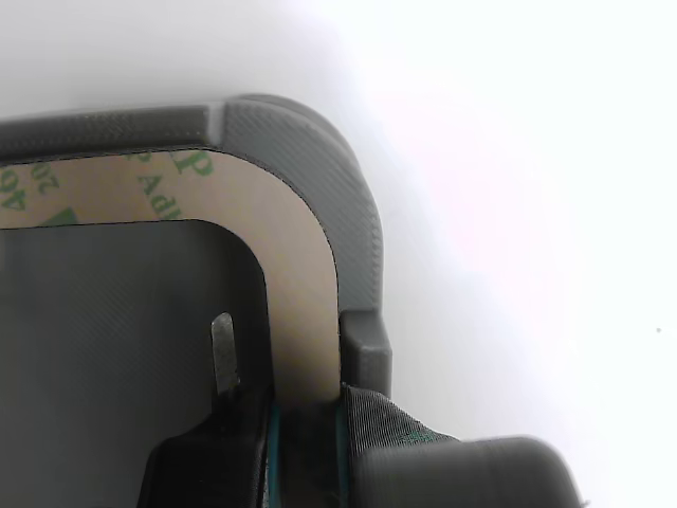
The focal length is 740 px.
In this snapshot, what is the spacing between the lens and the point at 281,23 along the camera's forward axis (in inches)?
7.35

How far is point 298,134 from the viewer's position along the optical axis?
14.3 centimetres

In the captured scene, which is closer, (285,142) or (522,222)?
(285,142)

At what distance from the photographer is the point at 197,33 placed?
186mm

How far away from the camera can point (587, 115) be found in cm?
19.7

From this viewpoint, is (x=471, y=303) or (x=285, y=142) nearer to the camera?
(x=285, y=142)

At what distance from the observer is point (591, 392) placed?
21.9cm

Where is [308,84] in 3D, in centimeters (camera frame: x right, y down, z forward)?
(-1.1, -5.0, 19.1)

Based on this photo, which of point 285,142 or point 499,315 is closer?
point 285,142

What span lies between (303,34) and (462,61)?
0.145 ft

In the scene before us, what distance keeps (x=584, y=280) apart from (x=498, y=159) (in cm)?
4.6

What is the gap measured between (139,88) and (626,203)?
14.5 centimetres

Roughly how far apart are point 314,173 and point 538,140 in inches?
3.24

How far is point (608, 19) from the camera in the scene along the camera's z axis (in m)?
0.190

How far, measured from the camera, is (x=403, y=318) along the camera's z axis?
20.9 centimetres

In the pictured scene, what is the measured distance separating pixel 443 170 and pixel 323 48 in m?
0.047

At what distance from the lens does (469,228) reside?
0.668 ft

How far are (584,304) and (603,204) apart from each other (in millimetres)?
31

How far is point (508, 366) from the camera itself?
0.215 m

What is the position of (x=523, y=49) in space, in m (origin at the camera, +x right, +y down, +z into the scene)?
(0.048, -0.062, 0.191)

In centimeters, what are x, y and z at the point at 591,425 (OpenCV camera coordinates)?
(7.9, 5.1, 22.2)
